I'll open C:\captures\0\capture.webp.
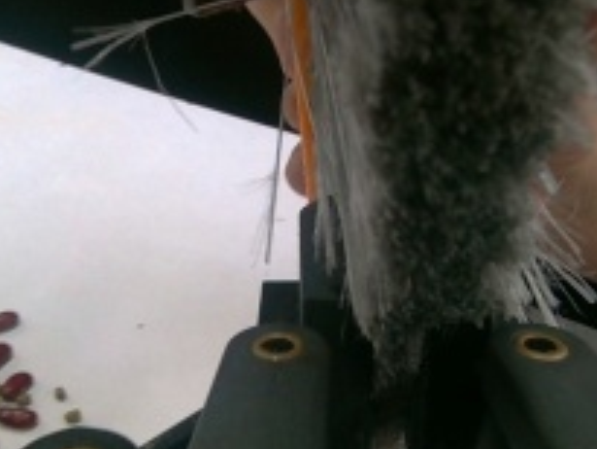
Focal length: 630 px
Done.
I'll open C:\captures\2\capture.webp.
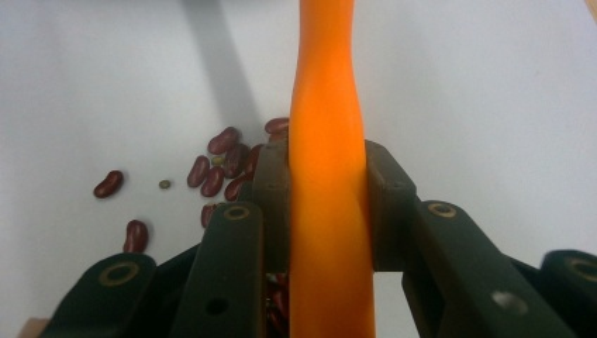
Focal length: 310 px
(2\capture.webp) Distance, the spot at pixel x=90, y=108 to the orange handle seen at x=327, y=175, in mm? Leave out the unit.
123

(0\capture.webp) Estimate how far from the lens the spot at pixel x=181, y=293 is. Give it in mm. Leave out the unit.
325

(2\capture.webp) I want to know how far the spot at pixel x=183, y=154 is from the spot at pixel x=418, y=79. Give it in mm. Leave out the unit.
141

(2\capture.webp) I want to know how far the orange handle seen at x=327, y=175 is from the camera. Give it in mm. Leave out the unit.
77

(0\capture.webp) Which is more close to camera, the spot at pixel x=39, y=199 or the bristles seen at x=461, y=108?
bristles seen at x=461, y=108

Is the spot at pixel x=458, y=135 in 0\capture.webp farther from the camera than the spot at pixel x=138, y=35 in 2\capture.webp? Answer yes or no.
No.

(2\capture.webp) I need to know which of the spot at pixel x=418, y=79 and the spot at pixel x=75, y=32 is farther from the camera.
spot at pixel x=418, y=79

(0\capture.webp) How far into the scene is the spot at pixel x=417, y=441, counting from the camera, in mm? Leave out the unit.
87

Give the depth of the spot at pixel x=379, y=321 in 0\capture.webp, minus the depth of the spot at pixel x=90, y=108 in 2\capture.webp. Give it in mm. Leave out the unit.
-60

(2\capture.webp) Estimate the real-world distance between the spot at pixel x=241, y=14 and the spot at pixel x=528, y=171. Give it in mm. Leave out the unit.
196

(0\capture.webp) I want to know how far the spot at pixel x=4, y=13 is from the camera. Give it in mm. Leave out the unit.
1022

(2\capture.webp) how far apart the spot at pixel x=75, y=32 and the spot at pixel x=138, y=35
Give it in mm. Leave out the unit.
27

